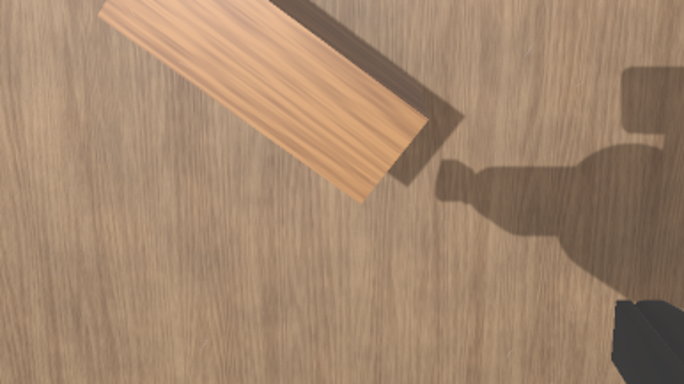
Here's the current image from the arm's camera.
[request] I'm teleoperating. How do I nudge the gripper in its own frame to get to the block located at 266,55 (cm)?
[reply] 4.1 cm to the left, 1.1 cm up and 24.8 cm forward
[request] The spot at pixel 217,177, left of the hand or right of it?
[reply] left
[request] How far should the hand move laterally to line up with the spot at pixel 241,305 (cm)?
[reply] 8.0 cm to the left
